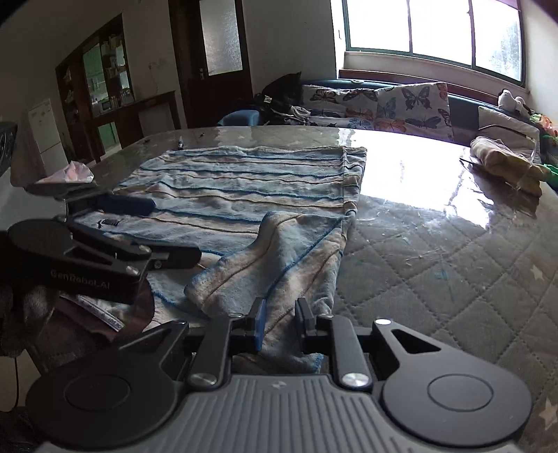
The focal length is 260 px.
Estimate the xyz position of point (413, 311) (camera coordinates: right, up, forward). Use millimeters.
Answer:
(102, -53, 172)

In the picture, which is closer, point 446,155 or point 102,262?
point 102,262

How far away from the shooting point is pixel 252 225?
0.910 feet

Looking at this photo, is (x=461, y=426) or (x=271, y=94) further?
(x=271, y=94)

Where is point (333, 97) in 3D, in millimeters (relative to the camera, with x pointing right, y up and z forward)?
(411, 1071, 1692)

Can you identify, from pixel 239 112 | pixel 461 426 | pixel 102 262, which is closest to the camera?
pixel 461 426

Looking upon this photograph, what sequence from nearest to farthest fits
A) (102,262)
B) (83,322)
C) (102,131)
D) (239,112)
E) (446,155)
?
1. (102,262)
2. (83,322)
3. (446,155)
4. (239,112)
5. (102,131)

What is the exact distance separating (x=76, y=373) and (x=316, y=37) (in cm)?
236.5

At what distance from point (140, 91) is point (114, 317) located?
3.379 metres

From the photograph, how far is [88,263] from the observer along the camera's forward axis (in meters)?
0.098

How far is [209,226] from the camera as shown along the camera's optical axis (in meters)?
0.287

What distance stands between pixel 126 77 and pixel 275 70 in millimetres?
2390

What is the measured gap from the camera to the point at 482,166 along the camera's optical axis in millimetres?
360

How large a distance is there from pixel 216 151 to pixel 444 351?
511mm

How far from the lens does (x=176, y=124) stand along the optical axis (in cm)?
262.7

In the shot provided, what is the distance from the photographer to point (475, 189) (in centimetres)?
31.2

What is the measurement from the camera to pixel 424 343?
0.071 m

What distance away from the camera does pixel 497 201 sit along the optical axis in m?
0.284

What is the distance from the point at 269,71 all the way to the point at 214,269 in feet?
7.604

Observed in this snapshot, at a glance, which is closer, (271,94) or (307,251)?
(307,251)

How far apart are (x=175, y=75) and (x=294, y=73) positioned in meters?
1.369

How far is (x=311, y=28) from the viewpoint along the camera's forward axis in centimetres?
159.3

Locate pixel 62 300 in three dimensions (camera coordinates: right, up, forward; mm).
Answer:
(-227, -62, 197)
